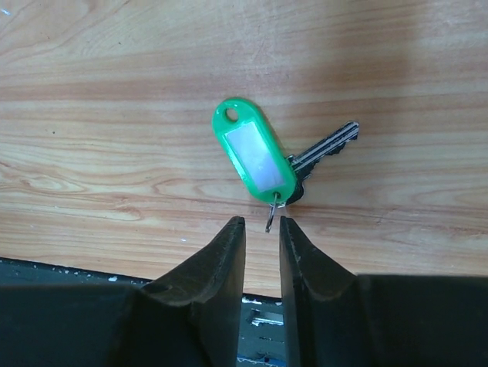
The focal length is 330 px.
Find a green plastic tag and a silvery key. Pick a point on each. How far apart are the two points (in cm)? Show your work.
Green plastic tag: pixel (254, 156), depth ~ 13.5 cm
Silvery key: pixel (324, 146), depth ~ 12.6 cm
Offset in the image plane ~ 2.7 cm
Depth offset = 13.5 - 12.6 = 0.9 cm
Distance = sqrt(offset in the image plane**2 + depth offset**2) = sqrt(2.7**2 + 0.9**2) = 2.8 cm
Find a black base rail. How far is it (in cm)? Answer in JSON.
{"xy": [31, 266], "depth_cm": 25.4}
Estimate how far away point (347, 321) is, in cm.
3.7
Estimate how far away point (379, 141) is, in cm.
12.1
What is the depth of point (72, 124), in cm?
15.9
